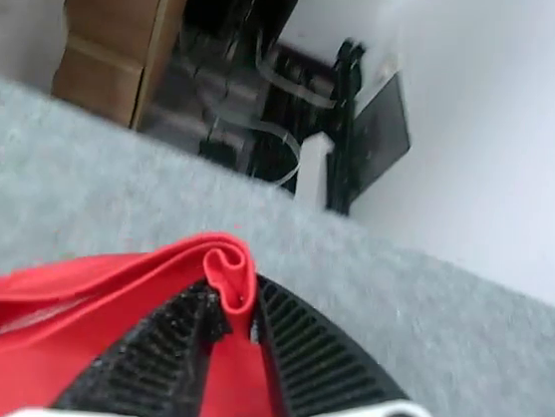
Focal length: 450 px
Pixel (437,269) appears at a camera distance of 12.6 in.
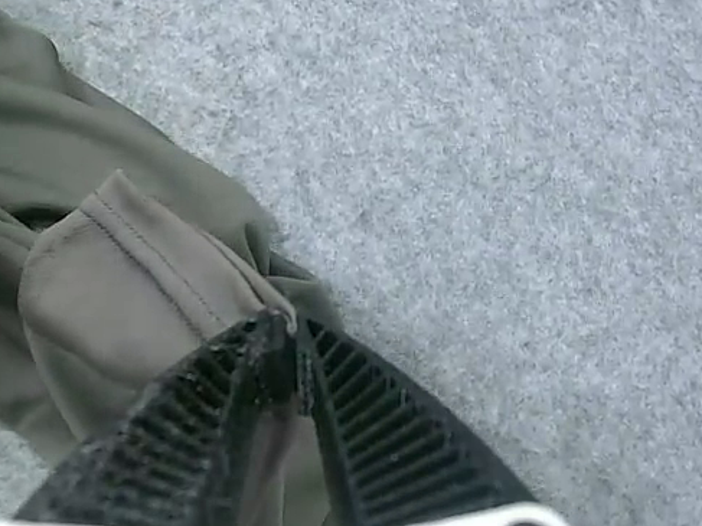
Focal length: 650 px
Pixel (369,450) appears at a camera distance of 3.9 in.
